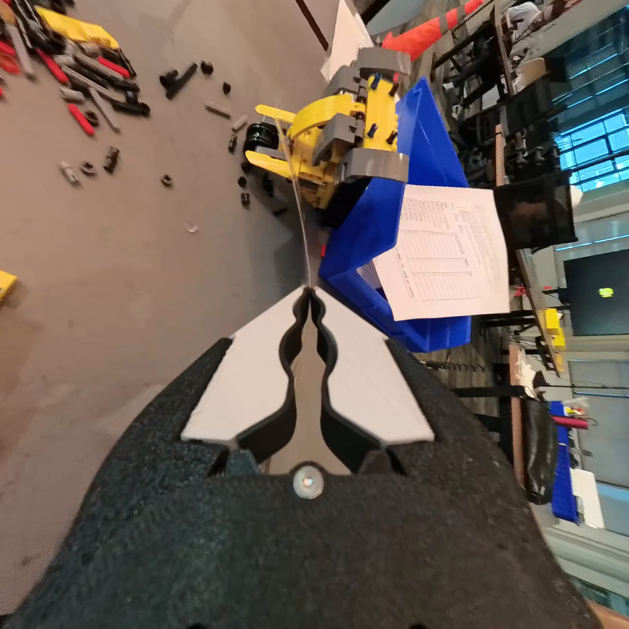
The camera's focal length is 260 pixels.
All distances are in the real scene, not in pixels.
How far would I have to move to get from the spot at pixel x=598, y=75 to the spot at pixel x=624, y=409 in a straight line?
235.5 inches

How far would I have to move to get from the spot at pixel x=390, y=58 to the spot at pixel x=269, y=4 in a straight line?
7.6 inches

How far would I have to move to get from the spot at pixel x=547, y=93 to the spot at pixel x=78, y=69 in a straight line?
165.2 inches

What's the z-distance of the spot at pixel x=390, y=58 from the camera?
8.4 inches

Estimate the distance between the camera and the spot at pixel x=28, y=77.
5.9 inches

The spot at pixel x=624, y=409 or the spot at pixel x=547, y=93: which one is farther away from the camera?
the spot at pixel x=624, y=409

Checking: how far is the spot at pixel x=269, y=4 from my camera right now?
11.6 inches

